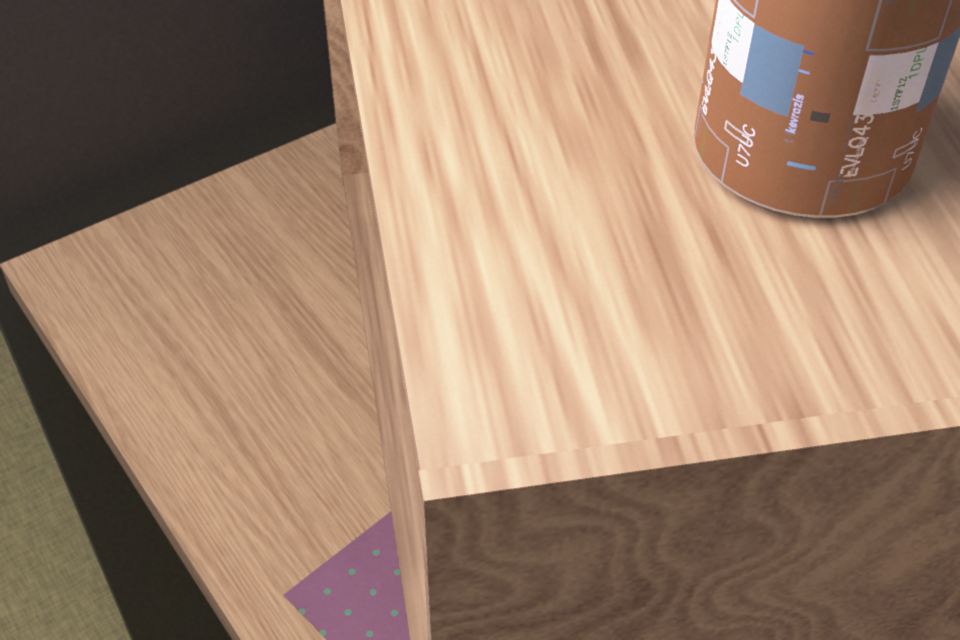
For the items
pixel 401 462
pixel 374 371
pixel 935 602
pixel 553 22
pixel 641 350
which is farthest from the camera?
pixel 374 371

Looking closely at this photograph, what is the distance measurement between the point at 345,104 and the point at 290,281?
0.122 meters

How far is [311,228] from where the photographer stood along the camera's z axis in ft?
2.677

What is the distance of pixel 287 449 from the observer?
2.264 feet

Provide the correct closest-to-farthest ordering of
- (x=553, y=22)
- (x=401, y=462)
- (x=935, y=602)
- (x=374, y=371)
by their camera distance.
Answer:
1. (x=935, y=602)
2. (x=553, y=22)
3. (x=401, y=462)
4. (x=374, y=371)

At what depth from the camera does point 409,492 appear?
2.160ft

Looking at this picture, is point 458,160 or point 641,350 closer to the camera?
point 641,350

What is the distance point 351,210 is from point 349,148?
44mm

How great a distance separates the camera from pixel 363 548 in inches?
25.39

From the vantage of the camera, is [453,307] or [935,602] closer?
[453,307]

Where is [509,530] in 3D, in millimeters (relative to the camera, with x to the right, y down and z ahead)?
(8, 58, 336)

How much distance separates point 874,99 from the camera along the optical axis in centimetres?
35.5

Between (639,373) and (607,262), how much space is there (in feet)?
0.151

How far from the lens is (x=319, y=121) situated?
0.934 meters

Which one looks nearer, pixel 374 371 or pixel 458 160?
pixel 458 160

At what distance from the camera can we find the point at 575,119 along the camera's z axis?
0.429 m

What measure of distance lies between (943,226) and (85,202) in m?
0.626

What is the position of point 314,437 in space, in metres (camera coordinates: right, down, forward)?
(-0.095, 0.067, 0.696)

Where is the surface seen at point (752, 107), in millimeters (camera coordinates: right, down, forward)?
(83, -65, 371)

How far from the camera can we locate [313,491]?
2.200 feet

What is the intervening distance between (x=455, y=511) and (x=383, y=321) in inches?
16.80

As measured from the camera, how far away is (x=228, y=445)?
2.270ft

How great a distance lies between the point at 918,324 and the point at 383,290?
44.4 cm
